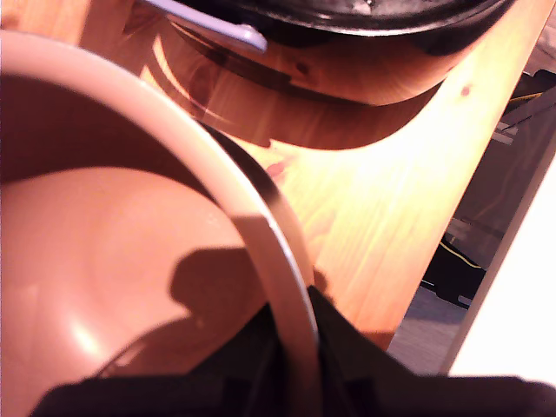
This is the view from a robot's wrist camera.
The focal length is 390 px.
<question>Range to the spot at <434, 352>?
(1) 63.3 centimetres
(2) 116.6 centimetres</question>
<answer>(2) 116.6 centimetres</answer>
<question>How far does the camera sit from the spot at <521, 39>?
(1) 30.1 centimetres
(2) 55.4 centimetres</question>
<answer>(1) 30.1 centimetres</answer>
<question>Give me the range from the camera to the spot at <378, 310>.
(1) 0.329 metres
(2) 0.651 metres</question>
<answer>(1) 0.329 metres</answer>
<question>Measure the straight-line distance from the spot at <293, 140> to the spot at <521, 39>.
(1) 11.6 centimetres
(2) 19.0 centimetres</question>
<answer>(2) 19.0 centimetres</answer>
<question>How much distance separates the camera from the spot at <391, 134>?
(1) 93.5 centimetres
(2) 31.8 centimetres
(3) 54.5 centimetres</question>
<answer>(2) 31.8 centimetres</answer>
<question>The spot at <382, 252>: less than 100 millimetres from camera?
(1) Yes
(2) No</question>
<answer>(2) No</answer>
